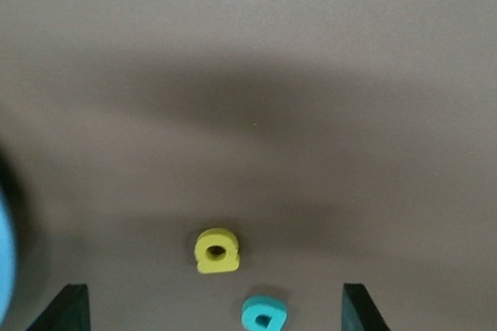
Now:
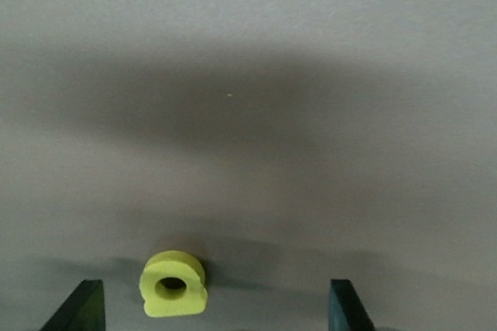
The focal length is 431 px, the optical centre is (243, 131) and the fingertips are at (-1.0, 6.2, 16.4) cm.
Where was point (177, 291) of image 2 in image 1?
[219, 255]
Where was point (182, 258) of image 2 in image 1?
[223, 232]
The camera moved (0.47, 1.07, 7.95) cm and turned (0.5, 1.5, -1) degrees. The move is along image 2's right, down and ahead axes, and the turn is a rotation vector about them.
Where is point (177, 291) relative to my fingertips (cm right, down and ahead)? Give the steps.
Match in image 1: (219, 255)
Lens distortion: small
With the camera's turn undone = (219, 255) rotated by (-0.5, -1.5, 1) degrees = (205, 259)
Disparity in y = 259 - 291 = -32 px
Pixels from centre = 259 - 131 = 128 px
Depth = (focal length × move down - pixels from centre × move ahead) / disparity = (431 × 1.07 - 128 × 7.95) / (-32) = (461.17 - 1017.6) / (-32) = -556.43 / (-32) = 17.4 cm
Right of the camera = (x - centre x) × depth / focal length = (177 - 243) × 17.4 / 431 = -2.7 cm
Down from the camera = (y - centre y) × depth / focal length = (291 - 131) × 17.4 / 431 = 6.5 cm
Offset = (right, down, depth) - fingertips = (-2.7, 6.5, 17.4) - (-1.0, 6.2, 16.4) = (-1.7, 0.3, 1.0) cm
Is that point where the fingertips would close? maybe
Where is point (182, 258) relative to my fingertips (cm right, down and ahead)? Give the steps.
Match in image 1: (223, 232)
Lens distortion: small
With the camera's turn undone = (223, 232) rotated by (-0.5, -1.5, 1) degrees = (210, 236)
Disparity in x = 210 - 182 = 28 px
Pixels from centre = 210 - 243 = -33 px
Depth = (focal length × move right - pixels from centre × move ahead) / disparity = (431 × 0.47 - (-33) × 7.95) / 28 = (202.57 - (-262.35)) / 28 = 464.92 / 28 = 16.6 cm
Right of the camera = (x - centre x) × depth / focal length = (182 - 243) × 16.6 / 431 = -2.3 cm
Down from the camera = (y - centre y) × depth / focal length = (258 - 131) × 16.6 / 431 = 4.9 cm
Offset = (right, down, depth) - fingertips = (-2.3, 4.9, 16.6) - (-1.0, 6.2, 16.4) = (-1.3, -1.3, 0.2) cm
Is that point where the fingertips would close? maybe
